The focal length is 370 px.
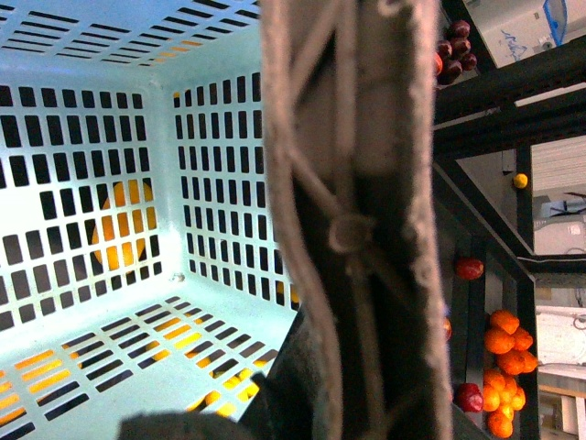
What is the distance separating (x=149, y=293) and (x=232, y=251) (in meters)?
0.091

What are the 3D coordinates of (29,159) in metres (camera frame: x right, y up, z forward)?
(-0.185, 0.046, 0.254)

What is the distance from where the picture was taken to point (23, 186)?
9.98 inches

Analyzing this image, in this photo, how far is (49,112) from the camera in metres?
0.260

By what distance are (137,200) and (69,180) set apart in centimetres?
5.8

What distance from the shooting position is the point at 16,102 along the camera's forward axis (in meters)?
0.243

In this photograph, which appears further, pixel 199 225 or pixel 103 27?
pixel 199 225

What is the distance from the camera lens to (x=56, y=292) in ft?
0.925

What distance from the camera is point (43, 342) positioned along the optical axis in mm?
276

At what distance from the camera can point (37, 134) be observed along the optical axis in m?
0.256

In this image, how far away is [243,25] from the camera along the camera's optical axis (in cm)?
22.2

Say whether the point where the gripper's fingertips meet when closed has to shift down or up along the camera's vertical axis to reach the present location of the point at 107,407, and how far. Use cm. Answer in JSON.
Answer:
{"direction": "down", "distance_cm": 9.3}

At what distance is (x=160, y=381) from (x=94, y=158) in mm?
178

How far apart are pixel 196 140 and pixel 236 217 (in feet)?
0.241

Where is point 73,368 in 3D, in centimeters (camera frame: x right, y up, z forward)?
(-15.3, -10.0, 25.3)

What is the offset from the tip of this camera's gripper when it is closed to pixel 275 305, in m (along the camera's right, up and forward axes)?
(-0.025, -0.049, 0.202)

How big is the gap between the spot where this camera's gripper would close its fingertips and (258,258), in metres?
0.203

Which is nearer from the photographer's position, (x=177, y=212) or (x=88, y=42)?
(x=88, y=42)

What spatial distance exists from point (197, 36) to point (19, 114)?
0.436 ft

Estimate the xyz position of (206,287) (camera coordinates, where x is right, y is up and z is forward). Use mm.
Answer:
(-81, -59, 344)

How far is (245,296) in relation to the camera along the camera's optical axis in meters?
0.322

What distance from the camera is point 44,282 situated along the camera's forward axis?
0.275m

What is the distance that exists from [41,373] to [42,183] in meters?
0.132
